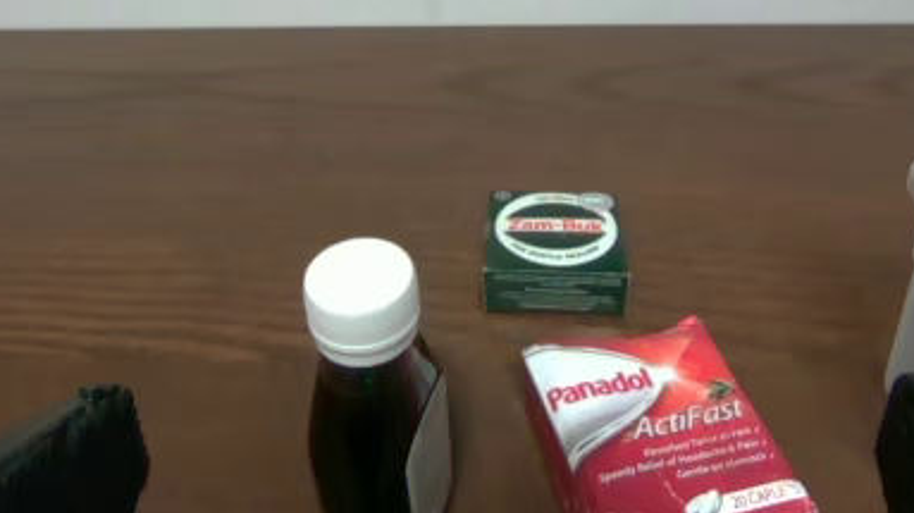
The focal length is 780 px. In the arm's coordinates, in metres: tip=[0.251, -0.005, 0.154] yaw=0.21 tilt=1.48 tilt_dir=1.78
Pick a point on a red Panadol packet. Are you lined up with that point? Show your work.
Red Panadol packet: pixel (686, 499)
Where the gripper would land if lowered vertically: below the image
Offset right in the image ≈ 0.058 m
Offset up in the image ≈ 0.078 m
Image right, in the arm's axes = (cos(yaw), sin(yaw)) = (cos(0.21), sin(0.21)) = (0.978, 0.208)
Image up, in the arm's axes = (-sin(yaw), cos(yaw)) = (-0.208, 0.978)
Move = offset right * image right + offset up * image up = 0.058 * (0.978, 0.208) + 0.078 * (-0.208, 0.978) = (0.041, 0.088) m
Target = tip + move = (0.251, -0.005) + (0.041, 0.088) = (0.292, 0.083) m
Length of the move = sqrt(0.041^2 + 0.088^2) = 0.097 m
Lined up (within 0.02 m)? 0.097 >= 0.02, so no
